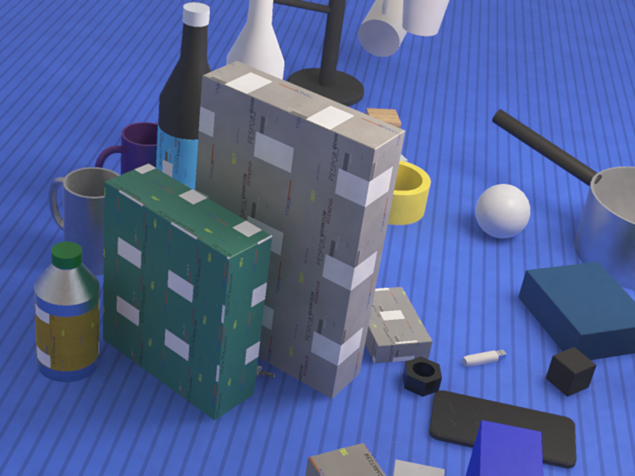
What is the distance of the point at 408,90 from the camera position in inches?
70.47

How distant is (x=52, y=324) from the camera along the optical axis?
104.0 centimetres

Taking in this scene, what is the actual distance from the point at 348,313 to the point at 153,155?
410mm

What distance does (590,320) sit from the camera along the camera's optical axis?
1213mm

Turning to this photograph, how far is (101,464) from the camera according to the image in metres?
0.993

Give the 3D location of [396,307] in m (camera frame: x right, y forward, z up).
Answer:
(0.093, 1.216, -0.081)

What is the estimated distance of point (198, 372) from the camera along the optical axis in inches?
41.20

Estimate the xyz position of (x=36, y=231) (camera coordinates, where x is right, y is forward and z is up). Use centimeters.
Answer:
(-35.2, 130.2, 0.8)

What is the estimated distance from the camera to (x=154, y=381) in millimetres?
1098

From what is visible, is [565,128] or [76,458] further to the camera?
[565,128]

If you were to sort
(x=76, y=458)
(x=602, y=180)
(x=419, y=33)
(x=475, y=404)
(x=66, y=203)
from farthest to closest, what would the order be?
(x=419, y=33) → (x=602, y=180) → (x=66, y=203) → (x=475, y=404) → (x=76, y=458)

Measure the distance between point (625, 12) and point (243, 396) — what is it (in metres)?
1.547

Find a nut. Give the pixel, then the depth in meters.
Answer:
(421, 376), 1.158 meters

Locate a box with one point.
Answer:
(395, 328)

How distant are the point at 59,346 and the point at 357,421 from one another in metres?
0.316

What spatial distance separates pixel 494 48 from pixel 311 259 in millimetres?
1085

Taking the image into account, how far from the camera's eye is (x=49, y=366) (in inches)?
42.22

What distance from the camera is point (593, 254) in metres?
1.372

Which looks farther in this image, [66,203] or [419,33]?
[419,33]
